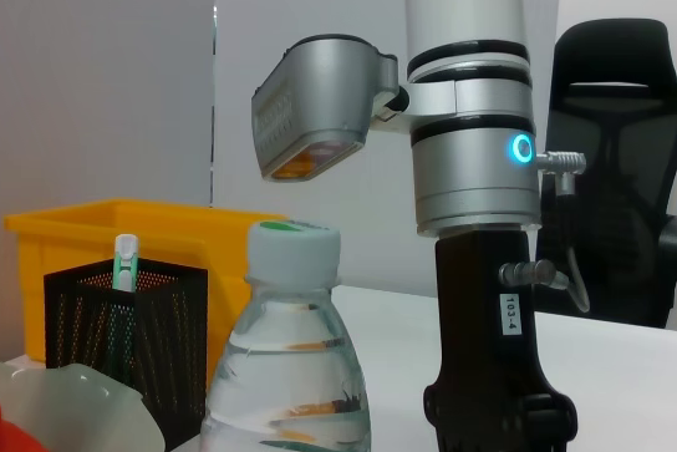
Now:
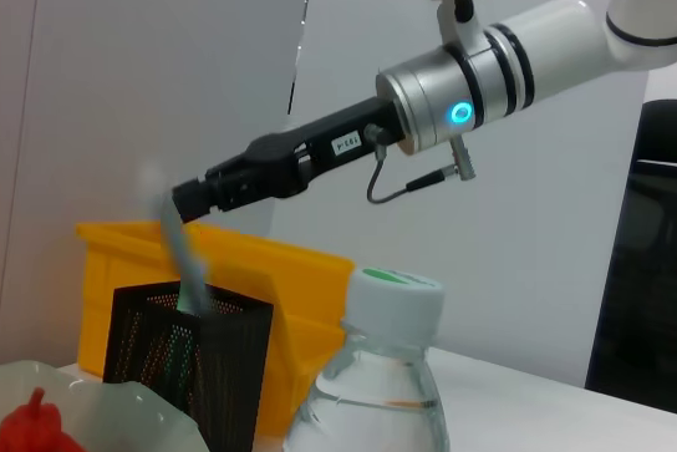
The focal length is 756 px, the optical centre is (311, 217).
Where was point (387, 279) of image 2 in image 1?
[284, 229]
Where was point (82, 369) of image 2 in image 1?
[30, 357]
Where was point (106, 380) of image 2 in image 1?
[49, 365]
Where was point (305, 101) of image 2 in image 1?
[229, 63]
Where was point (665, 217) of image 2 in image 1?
[602, 136]
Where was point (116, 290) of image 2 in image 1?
[46, 276]
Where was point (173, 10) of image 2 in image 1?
out of view
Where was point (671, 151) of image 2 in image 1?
[602, 71]
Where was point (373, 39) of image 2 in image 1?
out of view
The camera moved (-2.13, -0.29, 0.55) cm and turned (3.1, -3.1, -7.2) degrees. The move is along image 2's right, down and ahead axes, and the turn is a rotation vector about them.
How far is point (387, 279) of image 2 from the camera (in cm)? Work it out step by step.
Same point in image 1: (284, 229)
Lens distortion: small
Corrected for the turn = (284, 229) rotated by (-3.1, 3.1, 7.2) degrees = (321, 269)
Shift in x = 321 - 387 = -66 px
Pixels from centre = 321 - 311 = 10 px
Depth = (focal length × move right - pixels from centre × move ahead) / shift = (756 × (-2.13) - 10 × 0.55) / (-66) = (-1610.28 - 5.5) / (-66) = -1615.78 / (-66) = 24.5 cm
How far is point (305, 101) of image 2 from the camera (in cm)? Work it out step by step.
Same point in image 1: (229, 63)
Lens distortion: small
Corrected for the turn = (229, 63) rotated by (-3.1, 3.1, 7.2) degrees = (288, 99)
Shift in x = 288 - 305 = -17 px
Pixels from centre = 288 - 311 = -23 px
Depth = (focal length × move right - pixels from centre × move ahead) / shift = (756 × (-2.13) - (-23) × 0.55) / (-17) = (-1610.28 - (-12.65)) / (-17) = -1597.63 / (-17) = 94.0 cm
